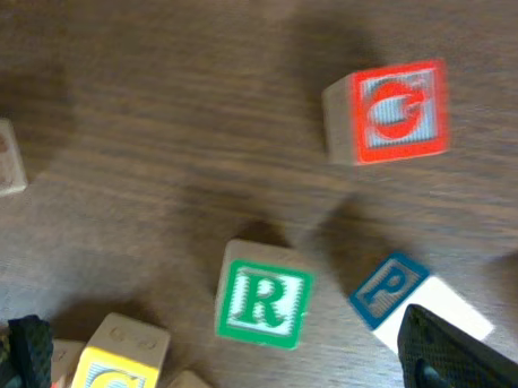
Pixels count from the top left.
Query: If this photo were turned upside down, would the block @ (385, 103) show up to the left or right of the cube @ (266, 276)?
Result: left
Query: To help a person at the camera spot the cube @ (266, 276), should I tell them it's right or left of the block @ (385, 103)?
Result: left
